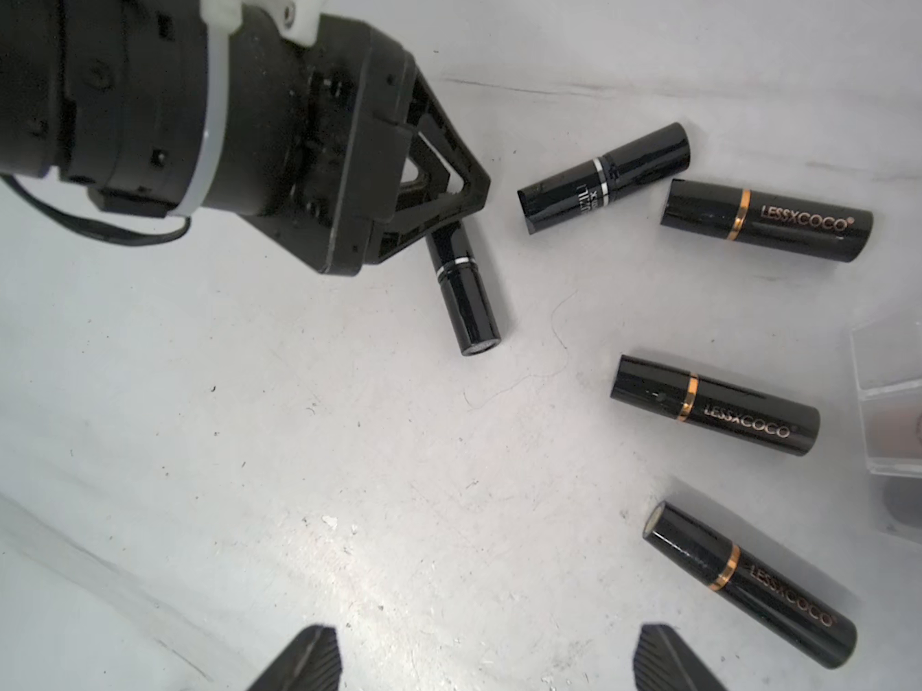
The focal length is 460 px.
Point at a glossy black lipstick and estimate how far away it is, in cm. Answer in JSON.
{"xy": [721, 565], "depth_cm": 18.0}
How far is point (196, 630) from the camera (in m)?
0.24
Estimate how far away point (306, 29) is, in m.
0.13
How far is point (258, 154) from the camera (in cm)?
13.7
